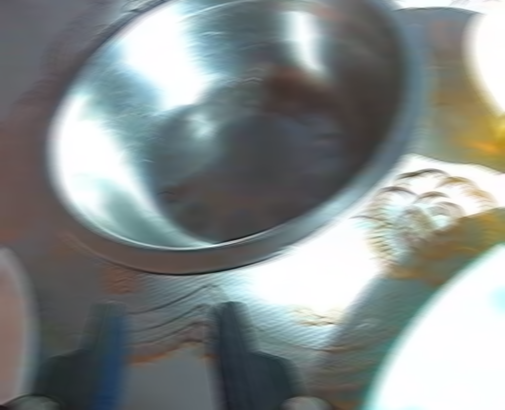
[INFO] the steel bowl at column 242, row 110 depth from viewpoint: 10.2 inches.
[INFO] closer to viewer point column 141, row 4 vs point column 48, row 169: Point column 48, row 169.
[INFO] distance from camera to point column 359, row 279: 7.6 inches.
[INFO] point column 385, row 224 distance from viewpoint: 8.0 inches.
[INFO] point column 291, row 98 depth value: 9.8 inches.
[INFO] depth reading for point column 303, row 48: 9.4 inches.
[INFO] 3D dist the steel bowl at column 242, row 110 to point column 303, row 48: 1.9 inches.
